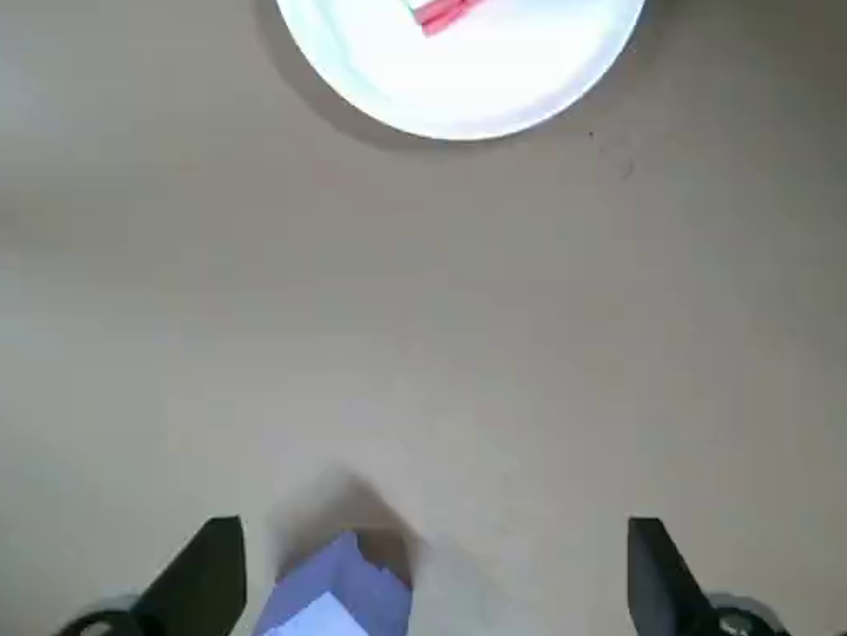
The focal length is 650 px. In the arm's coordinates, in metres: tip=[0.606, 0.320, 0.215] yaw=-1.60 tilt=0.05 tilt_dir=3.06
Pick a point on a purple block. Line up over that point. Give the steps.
Purple block: pixel (327, 625)
Spot straight below the gripper: (464, 333)
Gap right in the image ≈ -0.067 m
Gap up in the image ≈ -0.134 m
Image right, in the arm's axes = (cos(yaw), sin(yaw)) = (cos(-1.60), sin(-1.60)) = (-0.029, -1.000)
Image up, in the arm's axes = (-sin(yaw), cos(yaw)) = (1.000, -0.029)
Move = gap right × image right + gap up × image up = -0.067 × (-0.029, -1.000) + (-0.134) × (1.000, -0.029) = (-0.132, 0.071) m
Goal = tip + move = (0.606, 0.320) + (-0.132, 0.071) = (0.474, 0.391) m
Length of the move = √((-0.132)² + 0.071²) = 0.150 m
Lined up already (within 0.02 m)? 0.150 ≥ 0.02, so no
